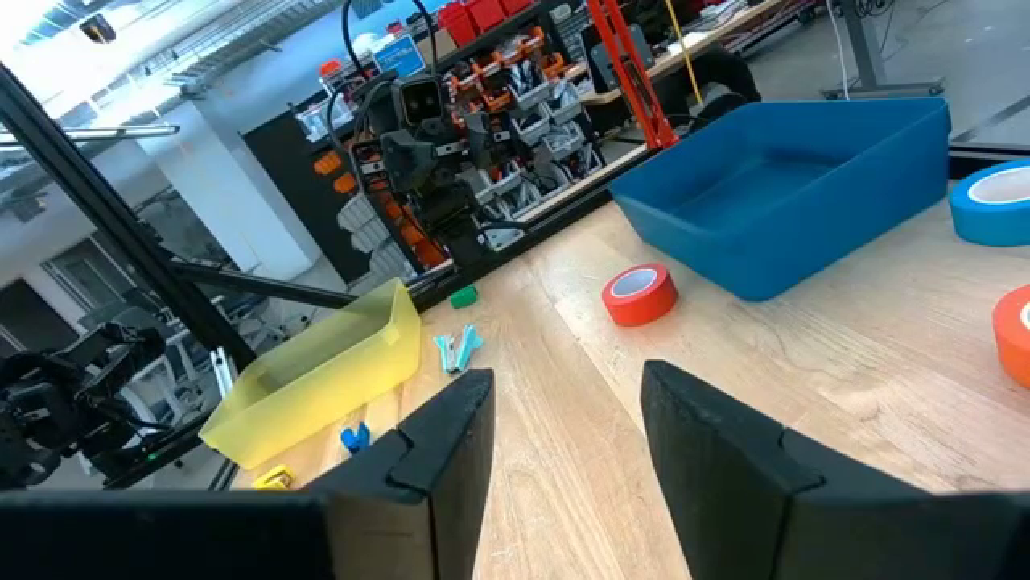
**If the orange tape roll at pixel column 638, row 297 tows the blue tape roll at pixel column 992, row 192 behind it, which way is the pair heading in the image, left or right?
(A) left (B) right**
(A) left

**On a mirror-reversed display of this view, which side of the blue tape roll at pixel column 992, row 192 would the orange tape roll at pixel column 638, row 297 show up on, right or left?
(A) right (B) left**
(A) right

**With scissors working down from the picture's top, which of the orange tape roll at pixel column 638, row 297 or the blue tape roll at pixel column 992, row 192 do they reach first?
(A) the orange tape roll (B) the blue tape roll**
(B) the blue tape roll

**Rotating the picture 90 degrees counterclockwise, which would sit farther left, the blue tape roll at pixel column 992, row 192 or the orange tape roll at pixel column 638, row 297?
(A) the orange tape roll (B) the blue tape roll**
(B) the blue tape roll

